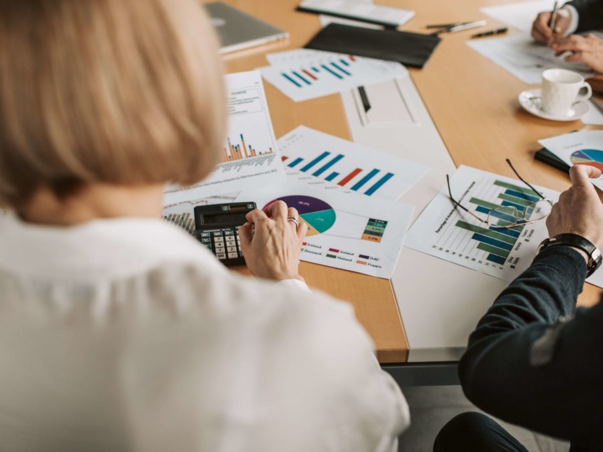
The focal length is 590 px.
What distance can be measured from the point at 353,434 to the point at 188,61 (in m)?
0.40

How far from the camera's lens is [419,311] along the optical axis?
911 mm

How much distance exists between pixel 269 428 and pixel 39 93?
341mm

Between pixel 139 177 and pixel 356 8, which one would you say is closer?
pixel 139 177

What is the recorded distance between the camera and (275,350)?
512 mm

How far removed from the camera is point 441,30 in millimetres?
1839

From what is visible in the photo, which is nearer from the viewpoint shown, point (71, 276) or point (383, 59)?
point (71, 276)

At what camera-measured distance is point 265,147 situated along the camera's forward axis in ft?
4.15

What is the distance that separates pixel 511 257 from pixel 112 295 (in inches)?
28.4

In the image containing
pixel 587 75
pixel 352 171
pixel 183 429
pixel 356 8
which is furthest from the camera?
pixel 356 8

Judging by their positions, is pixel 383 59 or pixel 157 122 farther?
pixel 383 59

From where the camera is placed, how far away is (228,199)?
114 centimetres

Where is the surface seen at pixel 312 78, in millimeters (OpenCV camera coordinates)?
(30, -399, 1591)

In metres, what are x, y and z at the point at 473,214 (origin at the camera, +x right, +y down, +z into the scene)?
(0.32, -0.02, 1.10)

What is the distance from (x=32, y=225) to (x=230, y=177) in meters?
0.67

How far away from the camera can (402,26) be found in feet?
6.15

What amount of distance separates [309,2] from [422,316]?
1425mm

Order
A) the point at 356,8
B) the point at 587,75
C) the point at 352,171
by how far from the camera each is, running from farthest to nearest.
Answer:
the point at 356,8 → the point at 587,75 → the point at 352,171

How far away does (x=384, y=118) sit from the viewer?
4.64 ft

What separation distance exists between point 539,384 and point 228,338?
0.41 metres

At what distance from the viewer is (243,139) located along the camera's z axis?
4.21ft

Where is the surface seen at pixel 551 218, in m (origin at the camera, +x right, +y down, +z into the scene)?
(0.42, -0.01, 1.00)

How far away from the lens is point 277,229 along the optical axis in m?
0.96
